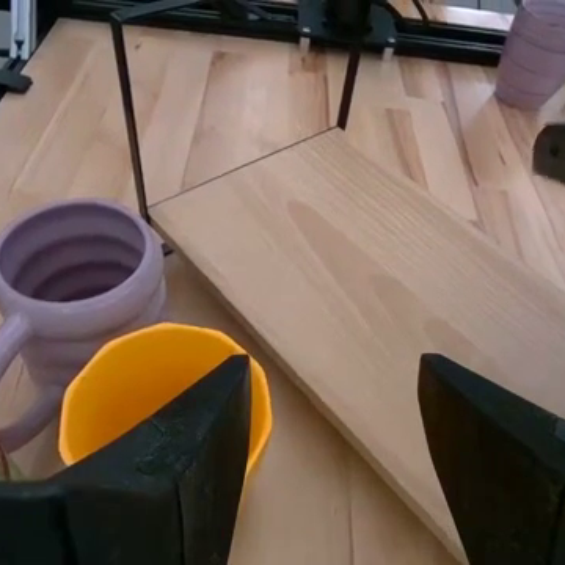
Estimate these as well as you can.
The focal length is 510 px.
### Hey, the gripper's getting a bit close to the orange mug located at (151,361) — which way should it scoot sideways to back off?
right

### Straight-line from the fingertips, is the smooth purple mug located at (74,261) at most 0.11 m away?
no

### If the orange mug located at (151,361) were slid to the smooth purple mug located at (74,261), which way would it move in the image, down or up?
up

